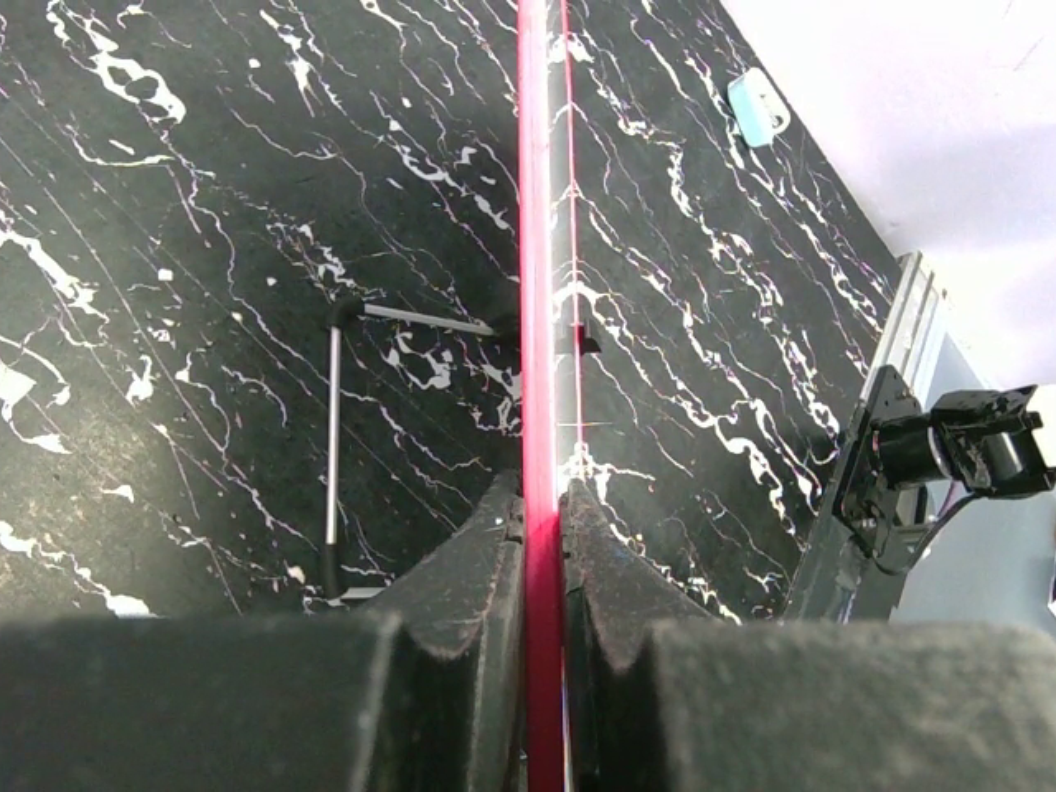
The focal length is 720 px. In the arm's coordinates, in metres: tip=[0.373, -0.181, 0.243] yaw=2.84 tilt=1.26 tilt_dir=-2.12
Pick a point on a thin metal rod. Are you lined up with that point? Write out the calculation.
Thin metal rod: at (334, 446)
Spot straight below the gripper: (244, 559)
Error right in the image ≈ 0.036 m
Error up in the image ≈ 0.058 m
Image right, in the arm's axes = (cos(yaw), sin(yaw)) = (cos(2.84), sin(2.84)) = (-0.955, 0.297)
Image up, in the arm's axes = (-sin(yaw), cos(yaw)) = (-0.297, -0.955)
Move = error right · image right + error up · image up = 0.036 · (-0.955, 0.297) + 0.058 · (-0.297, -0.955) = (-0.052, -0.045) m
Target = tip + move = (0.373, -0.181) + (-0.052, -0.045) = (0.321, -0.226) m
Length of the move = √((-0.052)² + (-0.045)²) = 0.069 m
Lined up (within 0.02 m)? 0.069 ≥ 0.02, so no
